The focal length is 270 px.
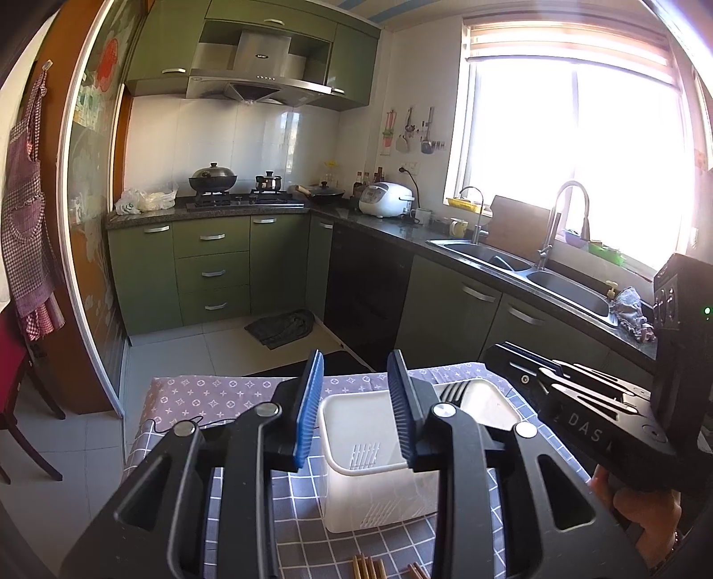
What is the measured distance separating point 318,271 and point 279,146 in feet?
3.539

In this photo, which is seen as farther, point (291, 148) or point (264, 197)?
point (291, 148)

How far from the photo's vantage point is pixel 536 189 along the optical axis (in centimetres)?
112.9

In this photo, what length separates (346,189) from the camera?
2.058 meters

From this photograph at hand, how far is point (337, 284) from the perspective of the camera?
1.577m

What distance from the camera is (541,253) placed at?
953 mm

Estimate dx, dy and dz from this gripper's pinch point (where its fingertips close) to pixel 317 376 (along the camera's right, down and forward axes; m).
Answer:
(-0.015, 0.000, -0.023)

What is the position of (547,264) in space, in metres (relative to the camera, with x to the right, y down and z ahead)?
(0.910, -0.130, 1.060)

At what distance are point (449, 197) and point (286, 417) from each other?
1.672 metres

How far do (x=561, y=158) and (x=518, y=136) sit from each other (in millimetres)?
288

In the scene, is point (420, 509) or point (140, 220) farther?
point (140, 220)

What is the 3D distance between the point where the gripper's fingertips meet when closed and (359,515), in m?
0.152

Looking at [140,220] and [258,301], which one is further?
[258,301]

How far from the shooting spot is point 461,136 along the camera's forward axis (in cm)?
140.0

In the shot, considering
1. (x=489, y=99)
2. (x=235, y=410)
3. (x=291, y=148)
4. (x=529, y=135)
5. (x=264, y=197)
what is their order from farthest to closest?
(x=291, y=148)
(x=264, y=197)
(x=489, y=99)
(x=529, y=135)
(x=235, y=410)

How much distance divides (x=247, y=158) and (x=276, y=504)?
82.78 inches

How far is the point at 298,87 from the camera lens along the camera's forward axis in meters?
1.342

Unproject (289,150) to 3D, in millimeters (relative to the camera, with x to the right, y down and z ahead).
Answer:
(-512, -1122, 1937)

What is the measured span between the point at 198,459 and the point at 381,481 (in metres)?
0.116

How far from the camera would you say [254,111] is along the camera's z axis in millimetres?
1639

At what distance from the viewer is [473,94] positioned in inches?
50.21

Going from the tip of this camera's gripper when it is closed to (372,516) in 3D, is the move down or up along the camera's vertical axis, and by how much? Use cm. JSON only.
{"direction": "down", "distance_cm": 15.7}

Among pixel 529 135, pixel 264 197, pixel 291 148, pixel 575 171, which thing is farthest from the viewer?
pixel 291 148

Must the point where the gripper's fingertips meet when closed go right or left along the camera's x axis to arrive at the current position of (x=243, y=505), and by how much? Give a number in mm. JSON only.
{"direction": "left", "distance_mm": 24}

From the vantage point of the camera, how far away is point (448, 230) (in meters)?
1.398

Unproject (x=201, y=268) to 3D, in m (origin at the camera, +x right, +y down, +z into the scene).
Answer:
(-0.891, -0.137, 1.425)

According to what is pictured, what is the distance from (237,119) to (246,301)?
1346 millimetres
